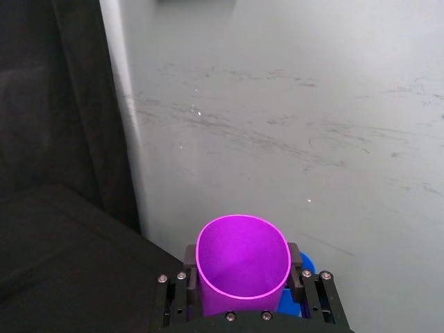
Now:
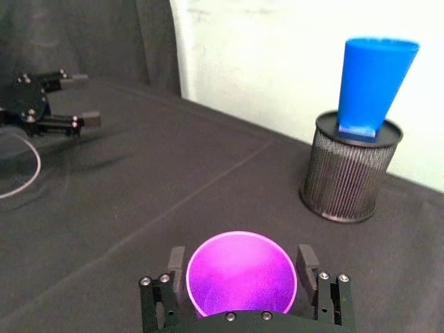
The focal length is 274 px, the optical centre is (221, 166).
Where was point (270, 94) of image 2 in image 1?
[220, 198]
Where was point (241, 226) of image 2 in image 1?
out of view
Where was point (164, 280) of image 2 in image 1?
on the gripper
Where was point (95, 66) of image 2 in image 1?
[33, 178]
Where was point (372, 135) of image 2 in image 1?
out of view
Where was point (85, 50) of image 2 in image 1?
[22, 164]
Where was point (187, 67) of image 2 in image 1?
[141, 161]
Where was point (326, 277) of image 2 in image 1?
on the gripper
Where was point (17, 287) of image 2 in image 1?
out of view
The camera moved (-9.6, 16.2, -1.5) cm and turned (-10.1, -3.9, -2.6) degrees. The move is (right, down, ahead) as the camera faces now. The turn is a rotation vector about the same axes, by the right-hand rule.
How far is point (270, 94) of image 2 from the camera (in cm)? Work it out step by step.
Match in image 1: (220, 198)
Lens distortion: small
Without the rotation = (220, 198) rotated by (10.1, 3.9, 2.6) degrees = (238, 150)
Parallax in y = 150 - 94 = 56 px
Pixels from centre = 150 - 166 = -16 px
Depth = (focal length * move down - pixels from centre * move ahead) / parallax = (274 * 16.2 - (-16) * (-1.5)) / 56 = (4438.8 - 24) / 56 = 4414.8 / 56 = 78.8 cm
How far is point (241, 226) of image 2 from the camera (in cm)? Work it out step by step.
Match in image 1: out of view, so can't triangulate
Estimated depth ~ 29.7 cm
